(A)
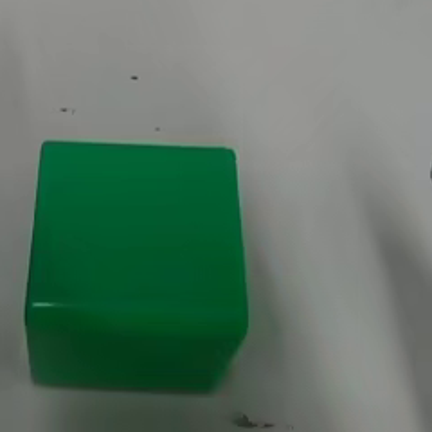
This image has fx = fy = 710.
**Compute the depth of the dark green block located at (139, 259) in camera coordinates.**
0.099 metres

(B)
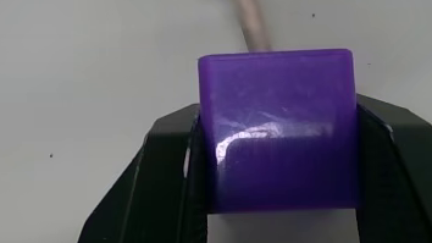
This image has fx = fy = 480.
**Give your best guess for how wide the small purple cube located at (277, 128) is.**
0.027 metres

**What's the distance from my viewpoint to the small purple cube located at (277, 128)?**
0.083 metres

